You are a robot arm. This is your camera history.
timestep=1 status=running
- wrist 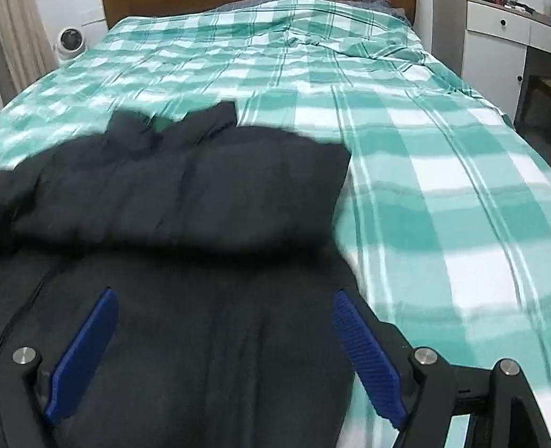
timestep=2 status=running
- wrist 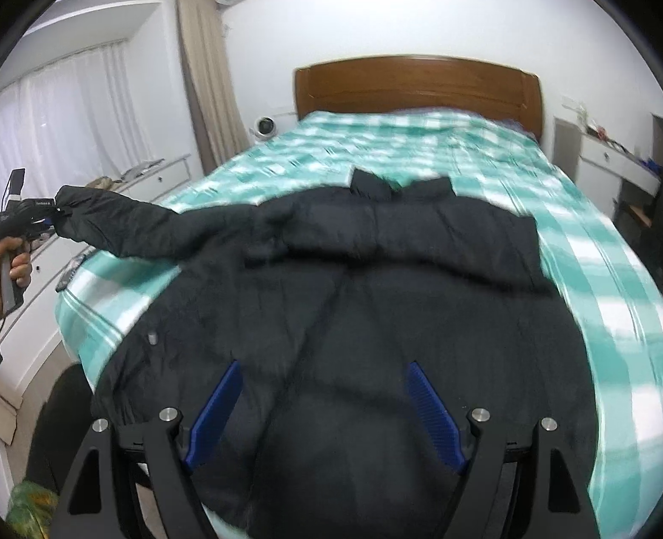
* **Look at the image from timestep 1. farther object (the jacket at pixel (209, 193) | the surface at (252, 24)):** surface at (252, 24)
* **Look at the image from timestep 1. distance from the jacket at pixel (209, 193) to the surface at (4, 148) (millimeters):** 580
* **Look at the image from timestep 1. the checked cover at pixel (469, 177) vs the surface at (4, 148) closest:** checked cover at pixel (469, 177)
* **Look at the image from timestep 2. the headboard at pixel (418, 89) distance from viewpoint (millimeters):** 1372
